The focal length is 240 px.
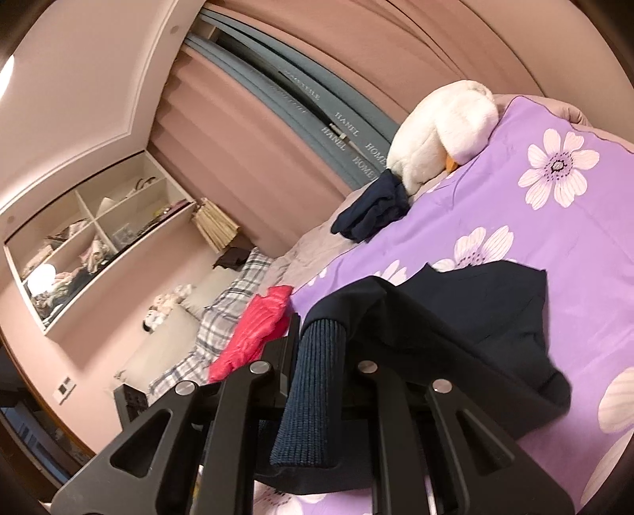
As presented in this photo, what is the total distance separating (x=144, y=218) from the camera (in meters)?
1.72

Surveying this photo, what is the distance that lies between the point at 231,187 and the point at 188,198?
0.44 meters

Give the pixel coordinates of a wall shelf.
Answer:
[91, 241]

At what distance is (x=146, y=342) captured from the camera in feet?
4.01

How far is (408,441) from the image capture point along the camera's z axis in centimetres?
4.4

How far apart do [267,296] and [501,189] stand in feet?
3.33

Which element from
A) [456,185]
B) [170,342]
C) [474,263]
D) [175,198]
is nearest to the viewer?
[474,263]

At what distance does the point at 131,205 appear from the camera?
5.223ft

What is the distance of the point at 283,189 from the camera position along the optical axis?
65.86 inches

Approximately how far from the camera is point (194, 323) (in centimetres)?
142.5

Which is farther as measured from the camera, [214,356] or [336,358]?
[214,356]

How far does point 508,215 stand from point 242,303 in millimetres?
1366

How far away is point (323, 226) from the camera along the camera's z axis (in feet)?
5.19

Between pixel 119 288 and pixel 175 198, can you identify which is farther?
pixel 175 198

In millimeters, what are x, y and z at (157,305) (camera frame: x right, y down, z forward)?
(-1162, 360, 1517)

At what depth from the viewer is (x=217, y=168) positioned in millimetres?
1745

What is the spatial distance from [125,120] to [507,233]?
2360mm

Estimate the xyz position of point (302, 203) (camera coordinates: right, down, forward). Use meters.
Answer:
(-0.083, -0.375, 1.686)
